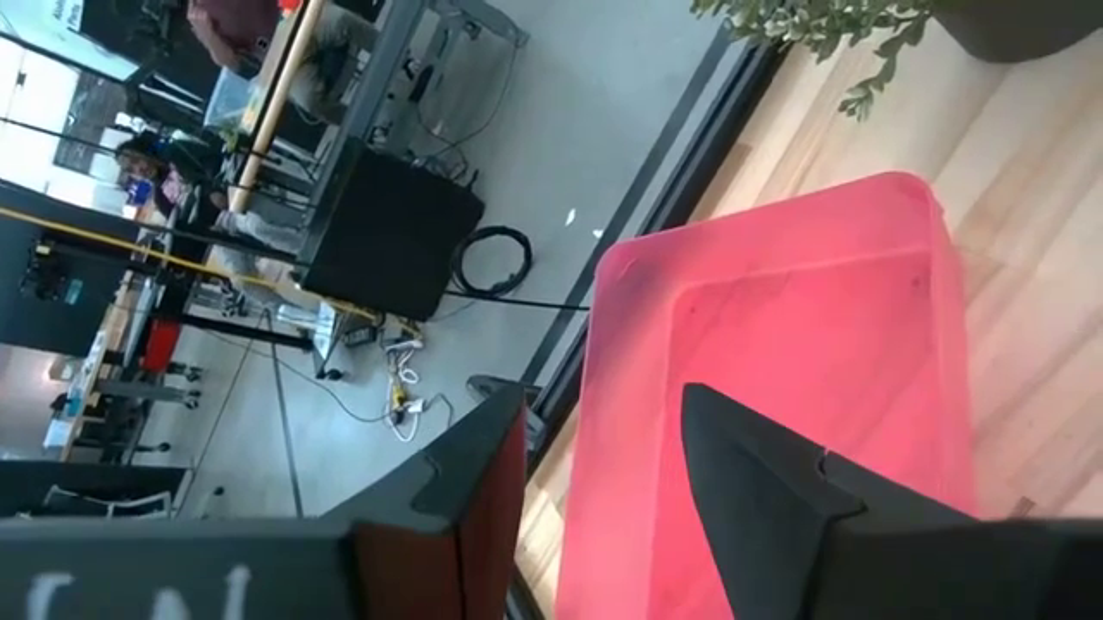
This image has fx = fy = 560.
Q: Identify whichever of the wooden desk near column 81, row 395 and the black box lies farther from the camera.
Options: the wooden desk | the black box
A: the wooden desk
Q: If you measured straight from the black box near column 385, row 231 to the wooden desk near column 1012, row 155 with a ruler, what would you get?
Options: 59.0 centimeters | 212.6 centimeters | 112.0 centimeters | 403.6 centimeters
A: 212.6 centimeters
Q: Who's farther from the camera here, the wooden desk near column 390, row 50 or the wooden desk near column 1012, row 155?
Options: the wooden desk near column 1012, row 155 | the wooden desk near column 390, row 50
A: the wooden desk near column 390, row 50
